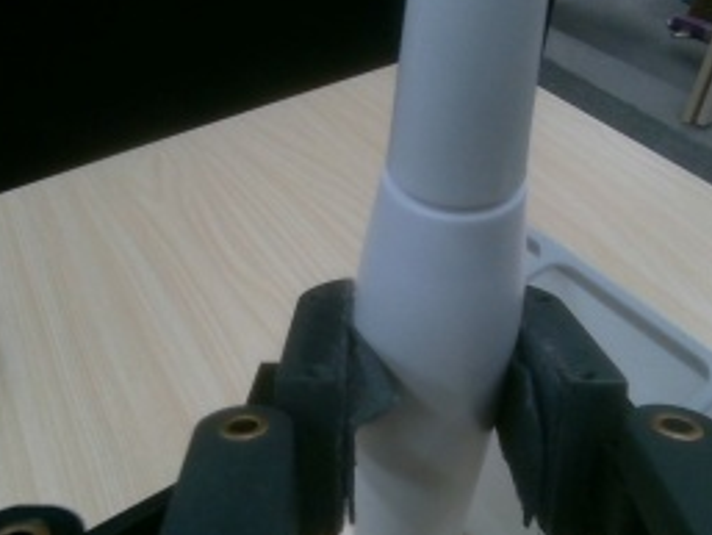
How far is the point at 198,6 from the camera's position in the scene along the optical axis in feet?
1.89

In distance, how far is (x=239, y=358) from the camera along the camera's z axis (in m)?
0.36

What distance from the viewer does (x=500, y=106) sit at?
2.72 inches

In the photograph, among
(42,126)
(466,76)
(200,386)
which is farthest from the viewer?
(42,126)

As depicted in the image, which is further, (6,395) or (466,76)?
(6,395)

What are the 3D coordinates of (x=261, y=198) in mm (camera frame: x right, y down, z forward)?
(-72, -53, 466)

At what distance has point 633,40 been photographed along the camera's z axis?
2.10 meters

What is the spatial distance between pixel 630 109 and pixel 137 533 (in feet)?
6.48

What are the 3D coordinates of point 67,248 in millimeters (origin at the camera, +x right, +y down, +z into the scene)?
(-206, -14, 436)

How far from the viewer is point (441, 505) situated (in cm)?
11.0

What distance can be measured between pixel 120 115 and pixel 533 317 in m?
0.57

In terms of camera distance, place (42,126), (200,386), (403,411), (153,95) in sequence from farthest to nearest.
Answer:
(153,95), (42,126), (200,386), (403,411)

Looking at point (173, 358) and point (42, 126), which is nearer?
point (173, 358)

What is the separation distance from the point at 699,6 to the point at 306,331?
8.552 ft

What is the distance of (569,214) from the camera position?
1.424 feet

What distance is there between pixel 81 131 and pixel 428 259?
1.864ft

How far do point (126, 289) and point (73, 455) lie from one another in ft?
0.40

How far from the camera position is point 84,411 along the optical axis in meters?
0.34

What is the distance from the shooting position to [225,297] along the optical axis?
0.39 m

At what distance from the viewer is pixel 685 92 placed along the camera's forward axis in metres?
1.82

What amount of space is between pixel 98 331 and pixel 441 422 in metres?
0.34

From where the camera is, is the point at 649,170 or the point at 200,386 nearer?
the point at 200,386

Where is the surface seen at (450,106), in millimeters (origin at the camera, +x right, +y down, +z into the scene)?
(11, -18, 69)
